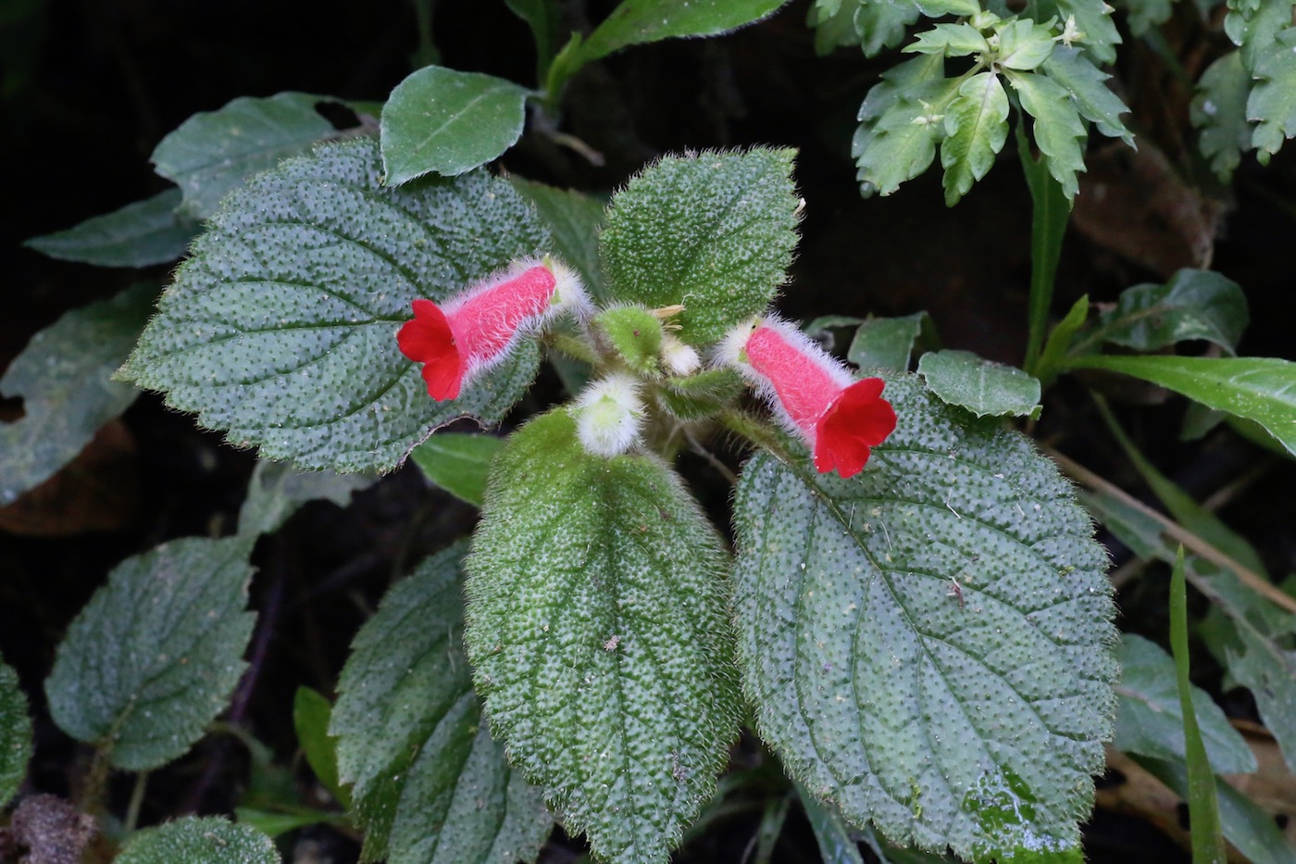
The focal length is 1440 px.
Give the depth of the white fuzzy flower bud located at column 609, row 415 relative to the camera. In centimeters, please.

In camera coordinates, the white fuzzy flower bud located at column 609, row 415 has a depth of 21.9 cm.

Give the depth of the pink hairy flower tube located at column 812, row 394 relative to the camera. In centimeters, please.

In camera coordinates, the pink hairy flower tube located at column 812, row 394 has a depth of 20.6 cm.

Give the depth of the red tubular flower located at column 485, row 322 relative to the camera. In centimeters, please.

In camera coordinates, the red tubular flower located at column 485, row 322 has a depth of 21.0 cm.

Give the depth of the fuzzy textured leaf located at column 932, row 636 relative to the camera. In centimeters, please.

In camera coordinates, the fuzzy textured leaf located at column 932, row 636 has a depth of 21.0 cm.

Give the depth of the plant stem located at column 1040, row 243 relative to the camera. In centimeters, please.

In camera coordinates, the plant stem located at column 1040, row 243 has a depth of 25.2 cm.

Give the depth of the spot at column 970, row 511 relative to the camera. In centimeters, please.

In camera coordinates, the spot at column 970, row 511 has a depth of 21.3 cm.

